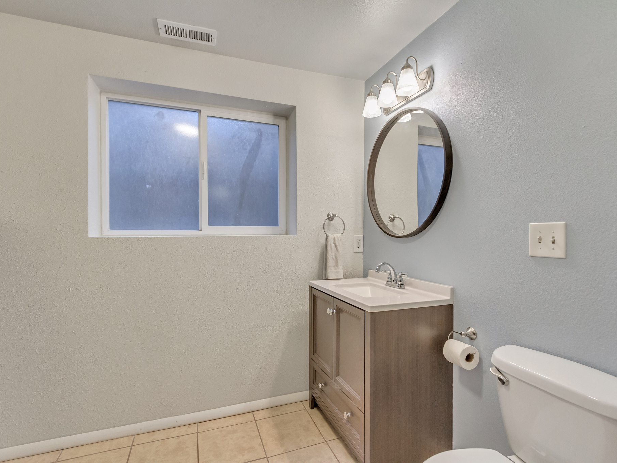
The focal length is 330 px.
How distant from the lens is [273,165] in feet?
7.29

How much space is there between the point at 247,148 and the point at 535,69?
1.58 meters

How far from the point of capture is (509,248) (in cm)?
120

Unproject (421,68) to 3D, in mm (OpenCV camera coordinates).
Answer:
(587, -841, 1674)

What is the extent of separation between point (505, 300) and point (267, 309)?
128 centimetres

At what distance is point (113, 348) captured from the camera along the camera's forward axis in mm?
1732

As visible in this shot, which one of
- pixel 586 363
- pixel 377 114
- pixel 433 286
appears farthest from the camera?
pixel 377 114

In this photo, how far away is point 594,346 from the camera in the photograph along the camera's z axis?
3.08 ft

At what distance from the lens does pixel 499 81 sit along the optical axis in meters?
1.24

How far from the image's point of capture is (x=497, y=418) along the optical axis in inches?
48.6

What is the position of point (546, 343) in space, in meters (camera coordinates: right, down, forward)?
(0.79, 0.37, 1.06)

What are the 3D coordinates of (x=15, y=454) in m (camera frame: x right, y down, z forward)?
(-1.40, 1.07, 1.60)

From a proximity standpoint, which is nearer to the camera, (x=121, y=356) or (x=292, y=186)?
(x=121, y=356)

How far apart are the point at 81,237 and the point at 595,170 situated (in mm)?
2130

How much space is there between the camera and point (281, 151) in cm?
222

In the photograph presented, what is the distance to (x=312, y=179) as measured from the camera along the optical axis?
6.84ft

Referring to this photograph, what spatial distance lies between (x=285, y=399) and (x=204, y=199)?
1341mm

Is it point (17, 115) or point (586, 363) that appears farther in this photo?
point (17, 115)

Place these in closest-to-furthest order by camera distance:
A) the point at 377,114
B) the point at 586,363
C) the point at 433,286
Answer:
1. the point at 586,363
2. the point at 433,286
3. the point at 377,114

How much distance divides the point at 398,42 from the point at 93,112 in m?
1.68

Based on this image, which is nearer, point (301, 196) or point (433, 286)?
point (433, 286)

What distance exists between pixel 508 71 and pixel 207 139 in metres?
1.62

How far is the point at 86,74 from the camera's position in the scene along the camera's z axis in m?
1.68
